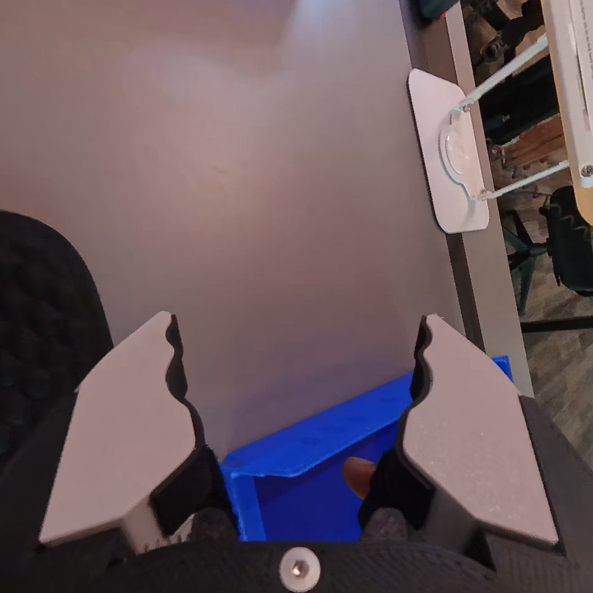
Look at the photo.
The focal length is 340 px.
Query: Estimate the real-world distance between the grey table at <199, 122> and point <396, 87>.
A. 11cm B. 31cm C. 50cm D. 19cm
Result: B. 31cm
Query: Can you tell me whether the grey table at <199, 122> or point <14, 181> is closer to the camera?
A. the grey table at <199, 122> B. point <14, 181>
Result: B. point <14, 181>
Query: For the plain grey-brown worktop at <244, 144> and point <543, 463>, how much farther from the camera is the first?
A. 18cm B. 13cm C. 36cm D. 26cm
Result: D. 26cm
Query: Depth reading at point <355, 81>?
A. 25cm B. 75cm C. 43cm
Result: C. 43cm
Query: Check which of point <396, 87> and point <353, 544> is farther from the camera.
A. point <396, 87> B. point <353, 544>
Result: A. point <396, 87>
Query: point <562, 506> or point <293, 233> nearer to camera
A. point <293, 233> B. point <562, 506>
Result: B. point <562, 506>
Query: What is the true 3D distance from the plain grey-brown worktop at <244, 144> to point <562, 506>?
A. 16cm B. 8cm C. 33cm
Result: C. 33cm
